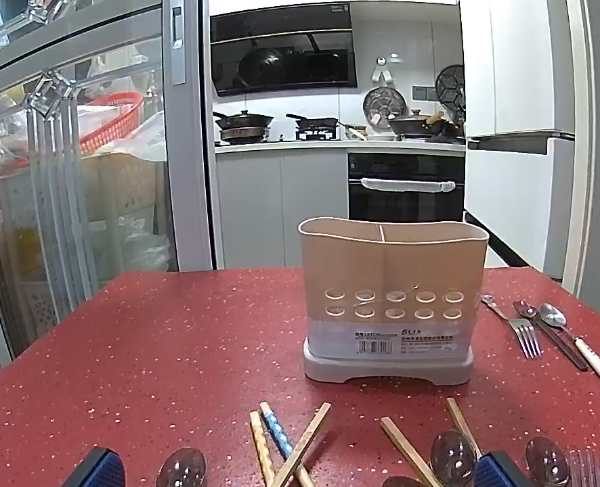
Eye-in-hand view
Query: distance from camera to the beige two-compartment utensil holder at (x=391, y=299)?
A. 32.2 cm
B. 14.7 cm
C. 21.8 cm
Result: A.
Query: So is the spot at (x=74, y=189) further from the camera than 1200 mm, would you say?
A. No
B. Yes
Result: A.
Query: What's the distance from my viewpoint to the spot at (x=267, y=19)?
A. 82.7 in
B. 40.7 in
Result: A.
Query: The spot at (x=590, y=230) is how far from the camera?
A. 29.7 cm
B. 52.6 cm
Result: B.
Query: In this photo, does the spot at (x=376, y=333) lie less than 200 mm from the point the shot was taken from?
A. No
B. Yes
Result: A.
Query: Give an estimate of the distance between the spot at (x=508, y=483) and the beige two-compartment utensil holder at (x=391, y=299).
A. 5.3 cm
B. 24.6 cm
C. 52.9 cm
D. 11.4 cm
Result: B.
